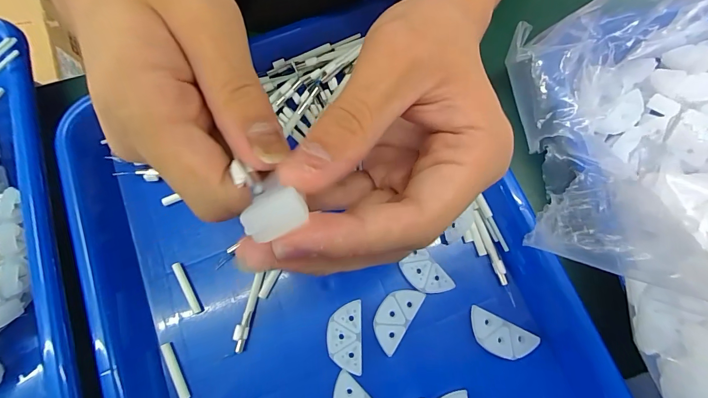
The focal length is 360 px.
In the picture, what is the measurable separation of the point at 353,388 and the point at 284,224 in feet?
0.478

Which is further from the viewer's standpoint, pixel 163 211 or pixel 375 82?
pixel 163 211

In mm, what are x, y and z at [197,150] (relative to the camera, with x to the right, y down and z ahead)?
(-51, -16, 118)

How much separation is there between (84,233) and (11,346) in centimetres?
8.0

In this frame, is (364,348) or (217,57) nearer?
(217,57)

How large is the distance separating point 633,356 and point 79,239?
0.319 metres

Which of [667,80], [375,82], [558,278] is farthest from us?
[667,80]

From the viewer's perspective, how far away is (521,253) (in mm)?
210

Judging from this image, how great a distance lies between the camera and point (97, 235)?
213mm

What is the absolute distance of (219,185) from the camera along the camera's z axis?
0.388 ft

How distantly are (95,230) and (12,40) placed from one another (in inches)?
5.36

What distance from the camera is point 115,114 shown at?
4.57 inches

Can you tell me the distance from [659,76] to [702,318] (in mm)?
155

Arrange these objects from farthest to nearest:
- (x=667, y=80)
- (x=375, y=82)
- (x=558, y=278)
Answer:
(x=667, y=80), (x=558, y=278), (x=375, y=82)

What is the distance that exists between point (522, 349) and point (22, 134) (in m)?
0.320

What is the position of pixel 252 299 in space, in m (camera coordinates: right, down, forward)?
(-0.061, 0.060, 0.216)

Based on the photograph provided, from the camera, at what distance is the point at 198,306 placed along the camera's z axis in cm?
21.7

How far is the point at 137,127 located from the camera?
0.379 ft

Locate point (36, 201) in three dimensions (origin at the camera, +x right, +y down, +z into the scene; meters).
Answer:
(-0.183, 0.001, 0.207)

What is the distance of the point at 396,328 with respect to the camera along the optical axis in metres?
0.208

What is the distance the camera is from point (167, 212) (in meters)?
0.233

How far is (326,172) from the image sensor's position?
0.348ft

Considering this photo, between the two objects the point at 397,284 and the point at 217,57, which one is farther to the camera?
the point at 397,284
